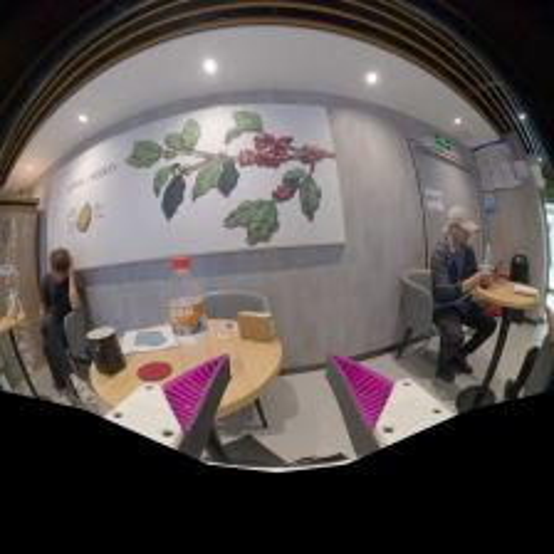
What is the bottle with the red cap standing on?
A round table
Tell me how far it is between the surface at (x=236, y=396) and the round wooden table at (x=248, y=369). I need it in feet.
0.3 feet
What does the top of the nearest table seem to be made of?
It seems to be made of light-coloured wood or a wood-look laminate.
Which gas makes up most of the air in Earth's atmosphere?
Nitrogen
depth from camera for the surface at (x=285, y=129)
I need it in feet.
4.5 feet
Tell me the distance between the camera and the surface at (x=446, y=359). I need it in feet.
3.8 feet
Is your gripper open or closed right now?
Open
